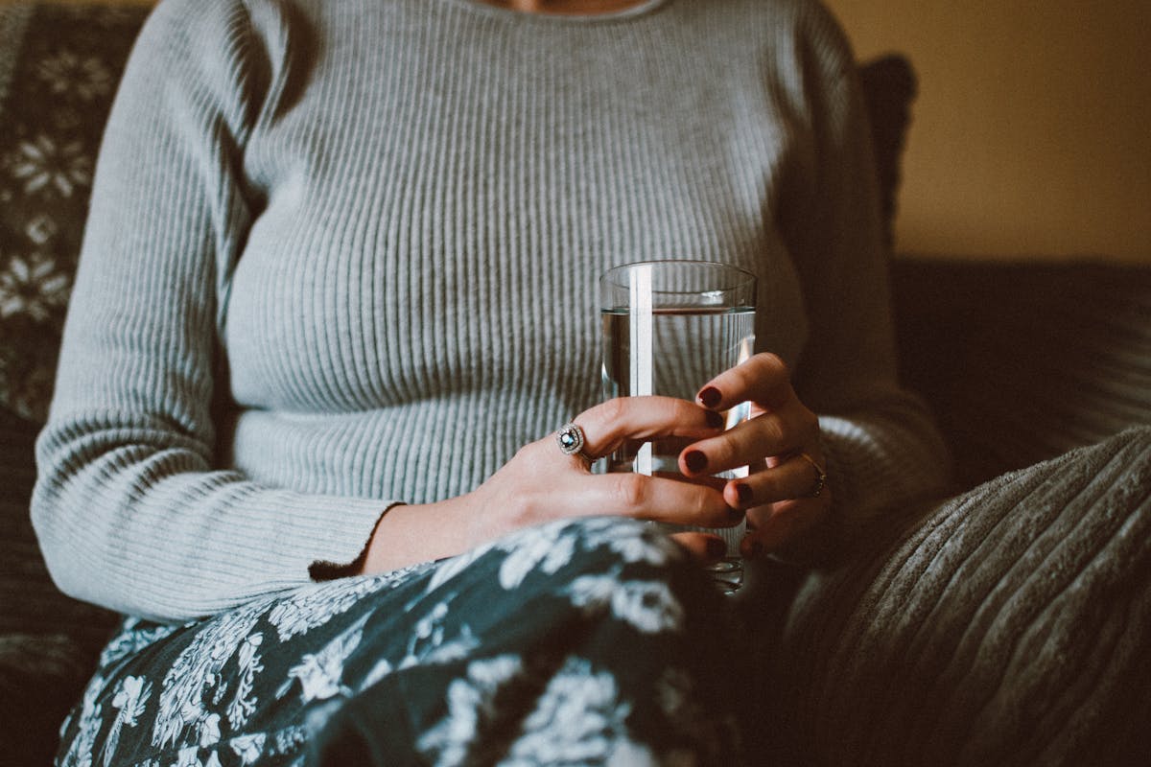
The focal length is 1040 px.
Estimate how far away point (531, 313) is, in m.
0.580
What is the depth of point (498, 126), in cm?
62.0
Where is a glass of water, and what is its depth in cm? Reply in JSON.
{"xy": [675, 358], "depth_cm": 45.3}
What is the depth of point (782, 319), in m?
0.625
